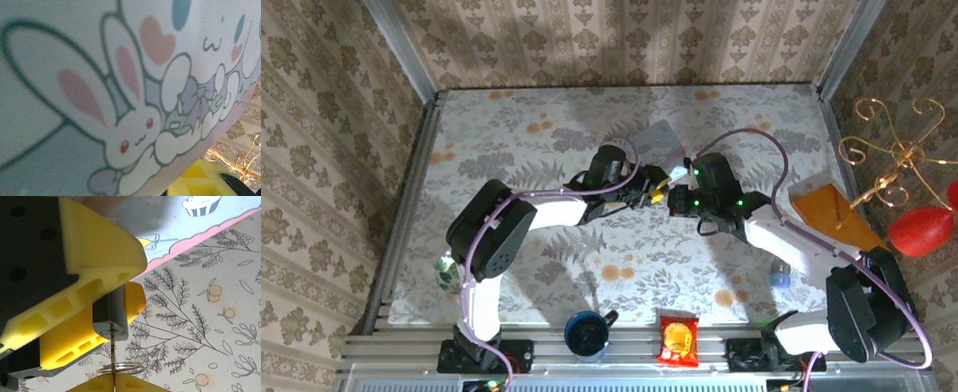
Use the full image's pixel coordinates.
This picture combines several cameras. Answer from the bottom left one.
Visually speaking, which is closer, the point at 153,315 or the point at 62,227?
the point at 62,227

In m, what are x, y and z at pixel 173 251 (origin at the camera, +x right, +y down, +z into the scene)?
(0.023, -0.023, 0.131)

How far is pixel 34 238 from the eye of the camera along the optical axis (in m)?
0.076

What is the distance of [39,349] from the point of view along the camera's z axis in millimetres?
110

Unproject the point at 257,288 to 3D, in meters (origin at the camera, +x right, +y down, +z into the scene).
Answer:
(0.093, -0.004, 0.181)

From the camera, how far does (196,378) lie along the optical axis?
185 mm

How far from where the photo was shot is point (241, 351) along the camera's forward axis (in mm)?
178

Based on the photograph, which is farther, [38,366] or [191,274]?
[191,274]

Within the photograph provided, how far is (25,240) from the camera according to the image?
2.96 inches

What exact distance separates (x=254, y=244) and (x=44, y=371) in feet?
0.570

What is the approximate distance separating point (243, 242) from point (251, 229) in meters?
0.012

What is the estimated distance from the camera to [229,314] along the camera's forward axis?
0.607 ft

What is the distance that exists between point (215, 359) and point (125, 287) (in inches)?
4.11

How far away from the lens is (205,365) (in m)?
0.185

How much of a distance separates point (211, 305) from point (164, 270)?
0.162 ft

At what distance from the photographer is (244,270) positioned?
7.35 inches

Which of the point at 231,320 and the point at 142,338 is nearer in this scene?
the point at 231,320
